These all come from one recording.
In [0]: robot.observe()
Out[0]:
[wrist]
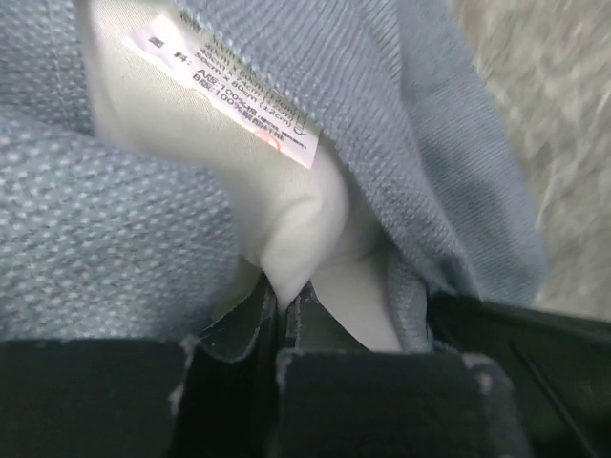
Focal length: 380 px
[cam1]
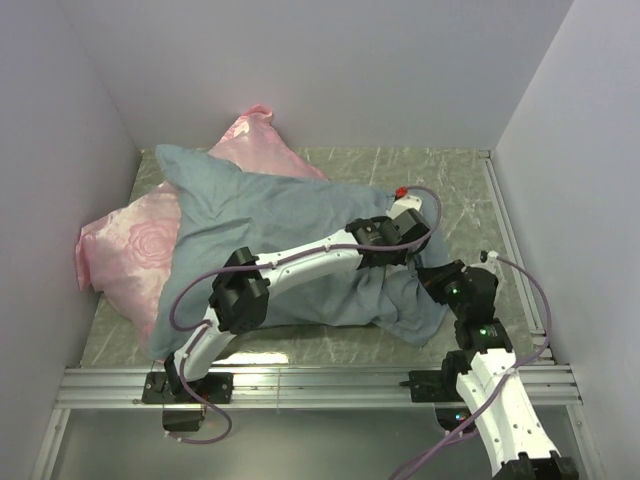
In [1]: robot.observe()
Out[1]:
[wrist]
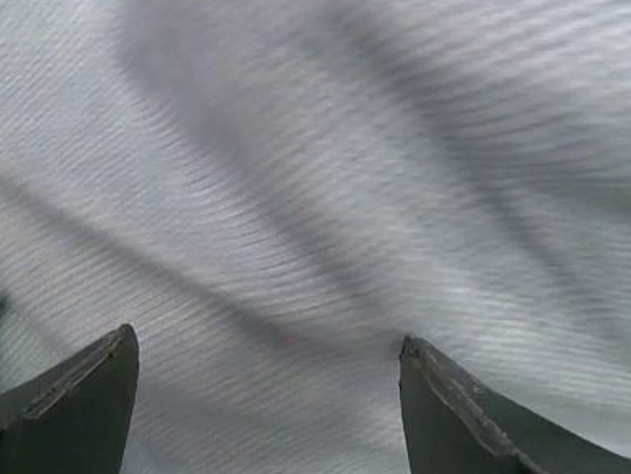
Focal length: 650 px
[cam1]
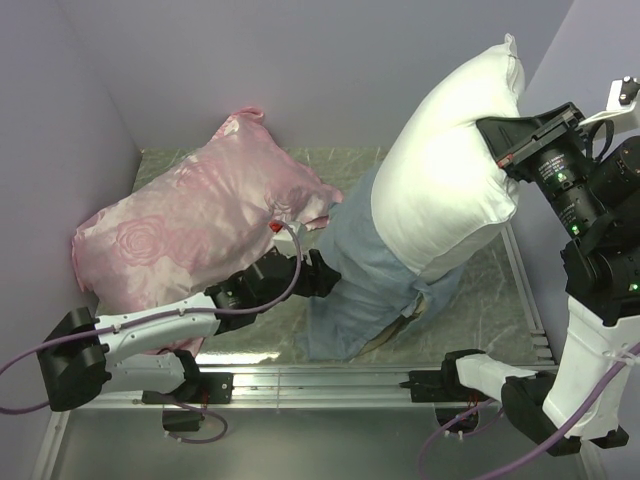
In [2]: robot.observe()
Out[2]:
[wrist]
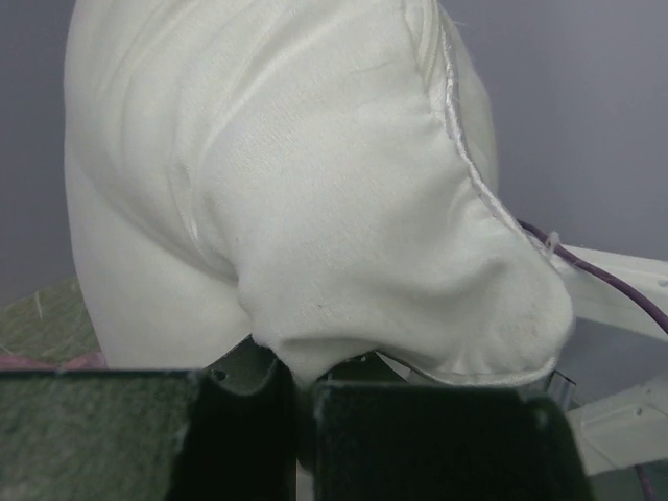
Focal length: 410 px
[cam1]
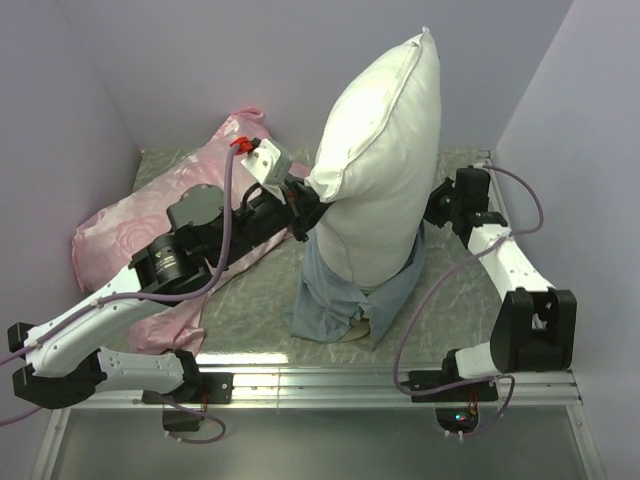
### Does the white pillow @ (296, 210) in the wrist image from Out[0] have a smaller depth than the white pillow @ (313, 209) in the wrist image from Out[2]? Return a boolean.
false

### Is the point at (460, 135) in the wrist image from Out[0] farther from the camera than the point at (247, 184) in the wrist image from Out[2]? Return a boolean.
true

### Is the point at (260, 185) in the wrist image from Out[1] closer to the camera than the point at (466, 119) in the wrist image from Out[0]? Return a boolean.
true

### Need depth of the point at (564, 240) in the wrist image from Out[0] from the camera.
28.4 centimeters

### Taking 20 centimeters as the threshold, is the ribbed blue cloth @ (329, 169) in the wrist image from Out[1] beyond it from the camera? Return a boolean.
false

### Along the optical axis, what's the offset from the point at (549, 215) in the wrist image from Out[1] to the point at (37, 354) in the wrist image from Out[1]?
11.8 centimeters

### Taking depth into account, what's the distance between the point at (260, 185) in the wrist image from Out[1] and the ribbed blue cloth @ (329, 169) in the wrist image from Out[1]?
2.3 centimeters

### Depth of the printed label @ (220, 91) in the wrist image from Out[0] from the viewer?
13.3 centimeters

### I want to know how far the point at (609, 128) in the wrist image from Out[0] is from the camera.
27.8 centimeters

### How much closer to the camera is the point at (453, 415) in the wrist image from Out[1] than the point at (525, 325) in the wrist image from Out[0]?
4.0 centimeters

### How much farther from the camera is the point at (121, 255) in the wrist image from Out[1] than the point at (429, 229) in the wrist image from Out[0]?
3.0 centimeters

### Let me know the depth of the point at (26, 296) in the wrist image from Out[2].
67.5 centimeters

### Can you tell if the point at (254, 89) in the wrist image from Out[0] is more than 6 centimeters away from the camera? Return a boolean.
true

